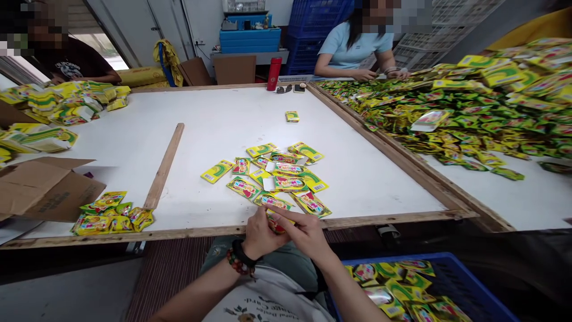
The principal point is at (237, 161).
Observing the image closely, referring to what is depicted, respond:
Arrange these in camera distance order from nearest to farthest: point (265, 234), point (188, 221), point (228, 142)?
1. point (265, 234)
2. point (188, 221)
3. point (228, 142)

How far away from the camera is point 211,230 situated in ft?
1.098

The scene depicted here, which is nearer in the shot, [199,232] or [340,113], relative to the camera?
[199,232]

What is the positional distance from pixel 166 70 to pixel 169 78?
9.6 cm

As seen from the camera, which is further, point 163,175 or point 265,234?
point 163,175

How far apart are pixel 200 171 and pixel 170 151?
17.1 cm

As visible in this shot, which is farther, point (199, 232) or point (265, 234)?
point (199, 232)

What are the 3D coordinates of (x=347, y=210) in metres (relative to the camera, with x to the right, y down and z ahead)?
(0.313, 0.186, 0.398)

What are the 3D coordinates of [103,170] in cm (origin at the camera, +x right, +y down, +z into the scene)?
(-48.4, 4.3, 49.9)

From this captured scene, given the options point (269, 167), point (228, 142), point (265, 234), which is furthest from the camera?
point (228, 142)

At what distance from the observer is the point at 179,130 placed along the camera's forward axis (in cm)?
64.4

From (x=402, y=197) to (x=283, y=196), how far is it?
35.9 cm

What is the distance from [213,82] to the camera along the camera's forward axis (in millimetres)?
2296

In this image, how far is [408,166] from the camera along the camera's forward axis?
0.474 metres

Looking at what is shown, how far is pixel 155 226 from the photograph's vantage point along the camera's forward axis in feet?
1.202

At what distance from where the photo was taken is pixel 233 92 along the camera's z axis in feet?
3.118

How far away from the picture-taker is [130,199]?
0.430 meters

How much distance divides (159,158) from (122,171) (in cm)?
13.2

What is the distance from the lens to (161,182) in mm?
442

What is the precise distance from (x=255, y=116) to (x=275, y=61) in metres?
0.469

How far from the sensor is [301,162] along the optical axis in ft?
1.560

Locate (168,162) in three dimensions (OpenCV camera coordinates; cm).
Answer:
(-25.7, 0.6, 51.2)

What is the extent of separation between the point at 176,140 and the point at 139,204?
334 mm
